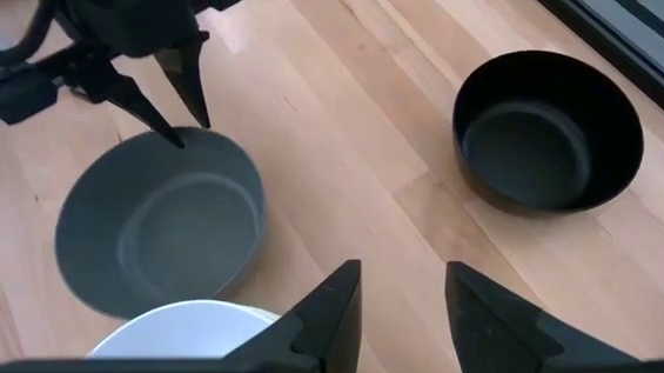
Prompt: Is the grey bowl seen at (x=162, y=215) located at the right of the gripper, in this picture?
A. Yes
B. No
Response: B.

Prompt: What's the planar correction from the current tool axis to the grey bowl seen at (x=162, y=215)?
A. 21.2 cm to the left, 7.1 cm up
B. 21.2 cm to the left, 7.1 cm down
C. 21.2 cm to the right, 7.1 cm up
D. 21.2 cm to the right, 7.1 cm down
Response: B.

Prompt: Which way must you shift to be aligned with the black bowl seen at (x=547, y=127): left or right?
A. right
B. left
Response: A.

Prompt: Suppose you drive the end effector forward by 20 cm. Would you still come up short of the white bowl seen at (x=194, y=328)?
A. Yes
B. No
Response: B.

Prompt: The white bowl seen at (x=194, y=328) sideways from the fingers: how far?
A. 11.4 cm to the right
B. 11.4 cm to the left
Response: B.

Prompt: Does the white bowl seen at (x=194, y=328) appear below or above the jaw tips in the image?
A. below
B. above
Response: A.

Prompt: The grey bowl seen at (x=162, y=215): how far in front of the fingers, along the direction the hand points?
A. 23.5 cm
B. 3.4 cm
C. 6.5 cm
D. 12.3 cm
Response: A.

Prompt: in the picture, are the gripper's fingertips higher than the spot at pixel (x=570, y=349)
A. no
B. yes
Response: B.

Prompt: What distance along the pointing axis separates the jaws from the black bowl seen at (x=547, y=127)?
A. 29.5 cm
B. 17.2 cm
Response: A.

